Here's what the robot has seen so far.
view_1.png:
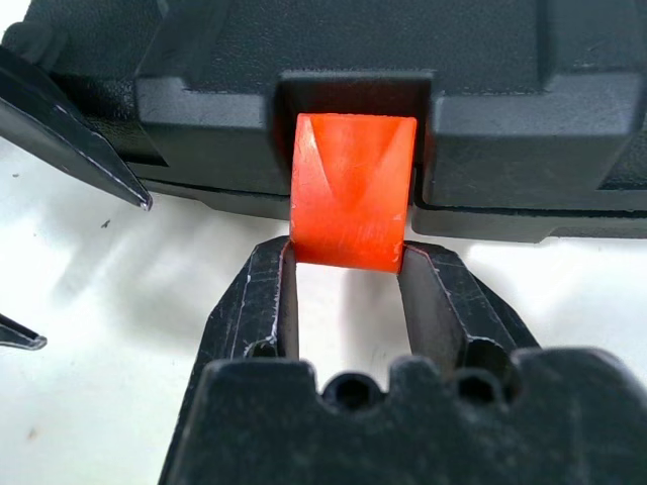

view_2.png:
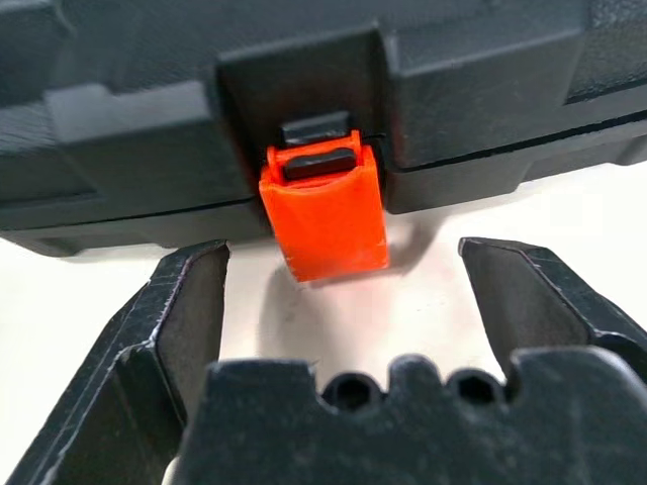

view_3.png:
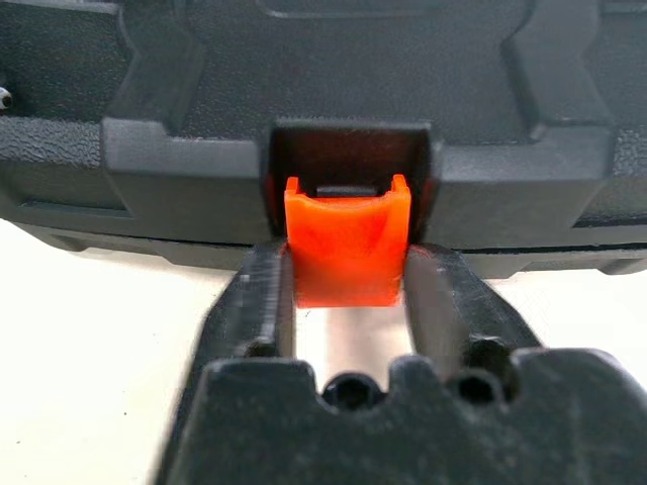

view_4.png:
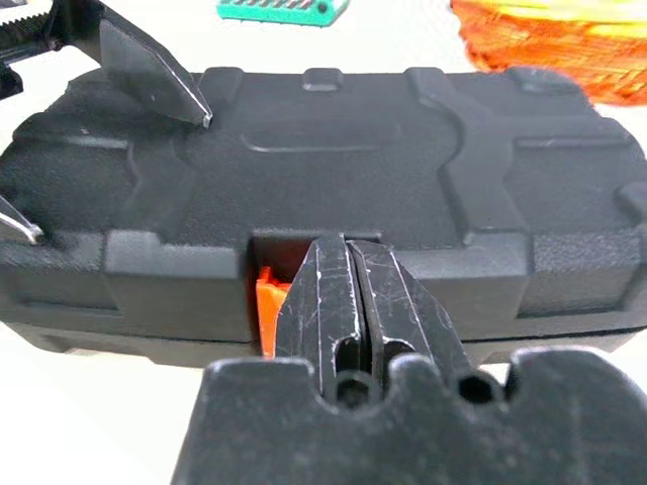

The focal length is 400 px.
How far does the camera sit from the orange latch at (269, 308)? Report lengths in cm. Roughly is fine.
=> 12cm from the camera.
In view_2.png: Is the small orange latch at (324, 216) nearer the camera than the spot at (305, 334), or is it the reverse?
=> Going with the small orange latch at (324, 216).
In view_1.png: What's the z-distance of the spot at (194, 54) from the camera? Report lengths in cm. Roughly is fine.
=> Approximately 10cm.
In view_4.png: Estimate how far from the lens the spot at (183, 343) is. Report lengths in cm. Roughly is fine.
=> 13cm or so.
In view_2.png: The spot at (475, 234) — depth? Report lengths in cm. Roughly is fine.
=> I'd say 12cm.
